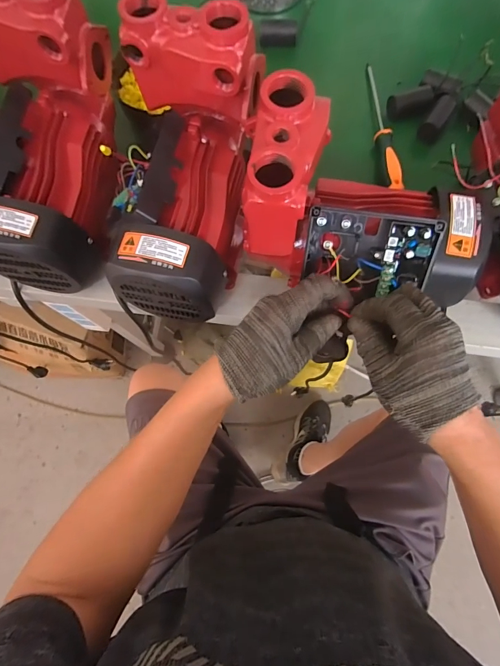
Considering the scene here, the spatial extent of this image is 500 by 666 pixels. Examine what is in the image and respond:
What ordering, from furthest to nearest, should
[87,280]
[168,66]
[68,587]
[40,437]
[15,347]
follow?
[40,437]
[15,347]
[87,280]
[168,66]
[68,587]

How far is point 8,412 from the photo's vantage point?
1.181 meters

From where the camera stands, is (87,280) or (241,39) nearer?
(241,39)

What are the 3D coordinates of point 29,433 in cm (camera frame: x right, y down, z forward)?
(-72.2, 33.8, 115.2)

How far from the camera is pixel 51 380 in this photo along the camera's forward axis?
1.172 meters

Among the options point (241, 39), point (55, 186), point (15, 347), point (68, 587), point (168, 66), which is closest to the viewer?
point (68, 587)

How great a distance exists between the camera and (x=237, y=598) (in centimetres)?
27.6

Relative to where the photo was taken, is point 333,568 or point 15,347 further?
point 15,347

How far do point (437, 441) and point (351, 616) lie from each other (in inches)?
5.82

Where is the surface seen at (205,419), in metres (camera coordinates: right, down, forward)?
(-0.040, 0.080, 0.312)

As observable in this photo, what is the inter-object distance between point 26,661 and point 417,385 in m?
0.330

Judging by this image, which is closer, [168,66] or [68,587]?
[68,587]

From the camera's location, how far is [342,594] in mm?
262

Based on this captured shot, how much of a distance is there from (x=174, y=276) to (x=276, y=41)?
0.468 meters

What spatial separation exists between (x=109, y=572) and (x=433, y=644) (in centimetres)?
26.3

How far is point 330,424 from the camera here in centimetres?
109.4

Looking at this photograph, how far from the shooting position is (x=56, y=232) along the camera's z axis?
36.5cm

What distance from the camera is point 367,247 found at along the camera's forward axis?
347 mm

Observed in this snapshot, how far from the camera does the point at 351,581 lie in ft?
0.919

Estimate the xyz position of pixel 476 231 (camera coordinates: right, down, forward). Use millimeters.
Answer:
(220, -97, 330)

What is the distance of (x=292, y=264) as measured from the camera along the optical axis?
38.0cm

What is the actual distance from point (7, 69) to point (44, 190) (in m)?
0.121
